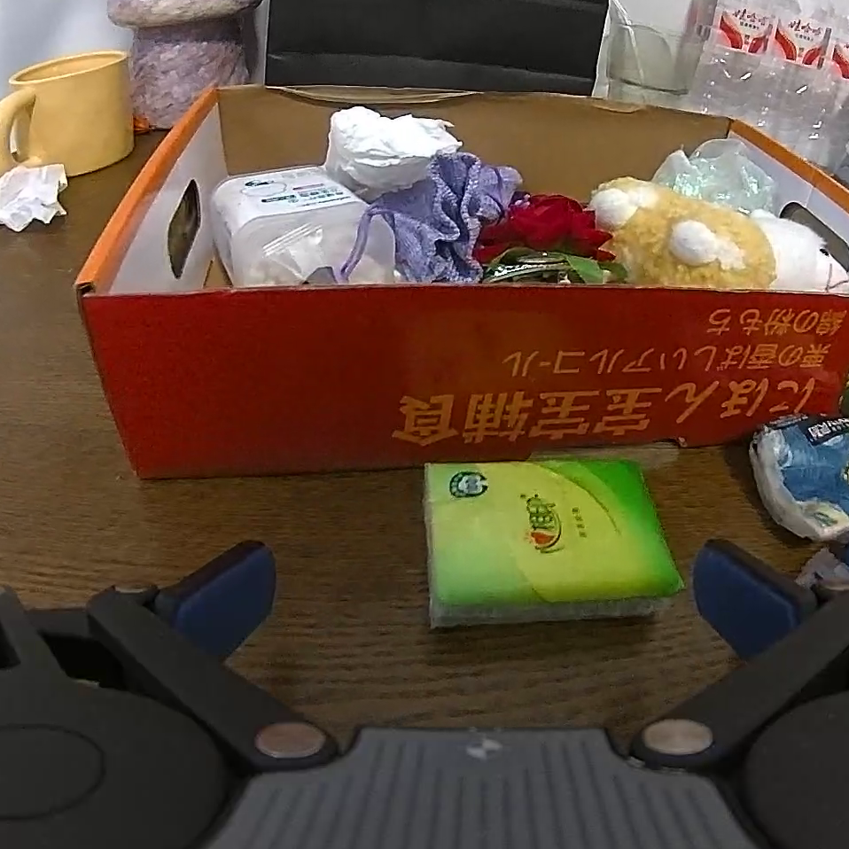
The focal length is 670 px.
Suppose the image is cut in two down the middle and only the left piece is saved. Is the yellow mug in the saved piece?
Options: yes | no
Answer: yes
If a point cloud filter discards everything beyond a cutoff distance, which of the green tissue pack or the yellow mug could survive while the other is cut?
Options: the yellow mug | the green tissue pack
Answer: the green tissue pack
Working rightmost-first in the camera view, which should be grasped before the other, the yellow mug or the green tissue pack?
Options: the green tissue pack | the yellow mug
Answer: the green tissue pack
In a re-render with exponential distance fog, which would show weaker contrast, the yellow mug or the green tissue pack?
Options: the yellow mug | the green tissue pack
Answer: the yellow mug
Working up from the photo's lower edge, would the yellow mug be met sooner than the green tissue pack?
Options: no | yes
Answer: no
